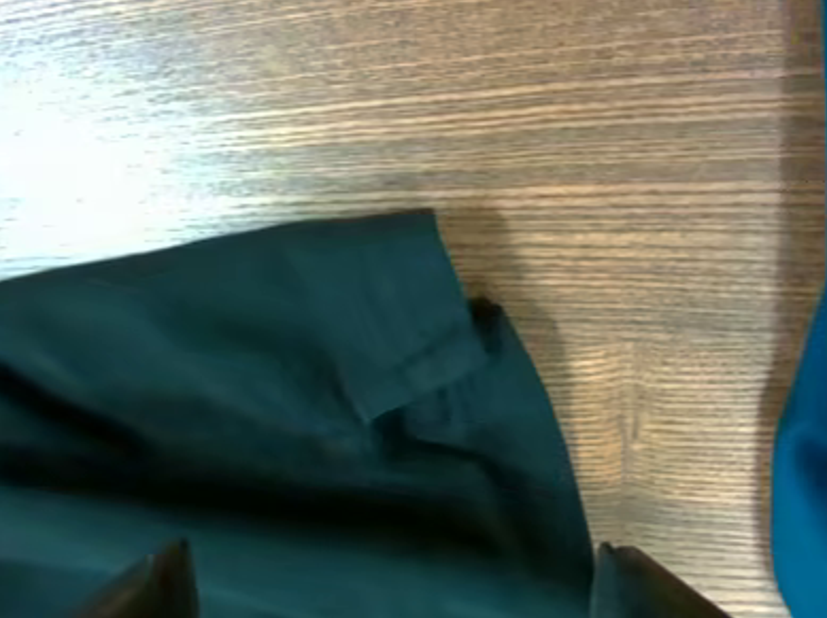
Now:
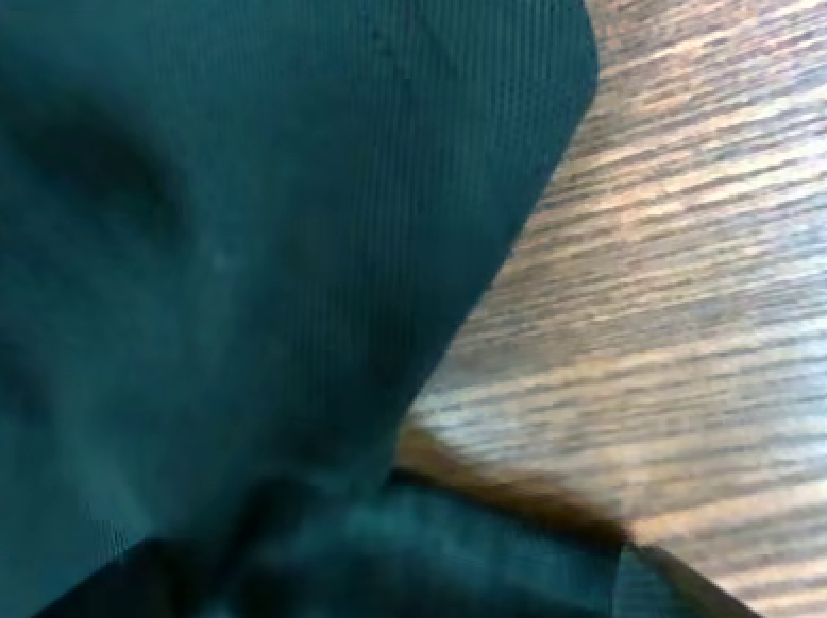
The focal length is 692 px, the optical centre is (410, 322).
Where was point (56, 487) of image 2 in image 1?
out of view
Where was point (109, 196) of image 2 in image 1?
out of view
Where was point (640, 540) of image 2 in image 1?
on the gripper
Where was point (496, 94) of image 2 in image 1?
out of view
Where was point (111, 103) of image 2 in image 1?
out of view
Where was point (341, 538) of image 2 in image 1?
out of view
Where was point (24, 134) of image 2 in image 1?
out of view
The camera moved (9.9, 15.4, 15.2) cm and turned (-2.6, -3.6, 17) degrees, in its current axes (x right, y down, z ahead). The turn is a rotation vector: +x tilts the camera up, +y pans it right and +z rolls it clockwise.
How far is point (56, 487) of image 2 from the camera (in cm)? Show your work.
In image 1: out of view, so can't triangulate
Depth by eye ≈ 10.9 cm
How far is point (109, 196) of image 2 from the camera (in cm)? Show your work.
In image 1: out of view, so can't triangulate
Depth by eye ≈ 9.3 cm
